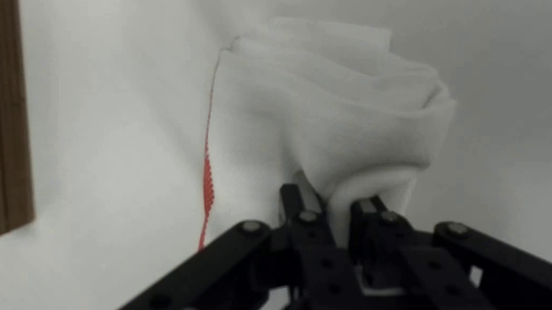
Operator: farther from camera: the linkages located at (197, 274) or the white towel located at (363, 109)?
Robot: The white towel sits farther back.
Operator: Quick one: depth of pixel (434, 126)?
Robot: Looks like 148 mm.
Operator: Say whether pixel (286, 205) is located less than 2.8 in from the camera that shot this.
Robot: No.
